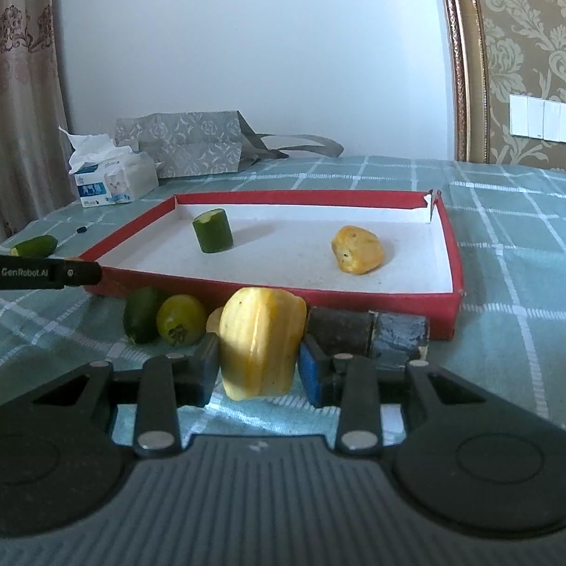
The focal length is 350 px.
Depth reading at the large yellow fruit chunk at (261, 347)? The large yellow fruit chunk at (261, 347) sits about 4.7 inches away.
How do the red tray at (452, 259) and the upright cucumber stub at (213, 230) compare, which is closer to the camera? The red tray, it seems.
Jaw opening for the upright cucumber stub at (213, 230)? 1.3 inches
